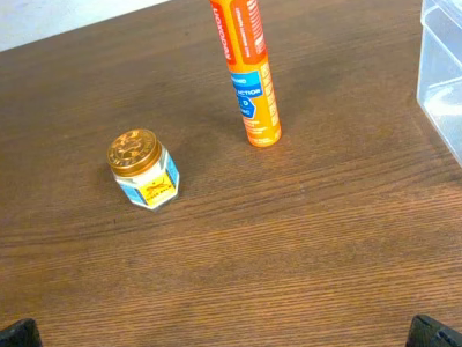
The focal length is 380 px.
is the robot's gripper to the right of the small gold-lidded jar? Write 1 for yes and 0 for no.
=> 1
From the small gold-lidded jar at x=140, y=160, in which camera directions and by how much does the container at x=232, y=26 lie? Left/right, up/down, forward/back please.
=> 3 in to the right, then 3 in up, then 1 in back
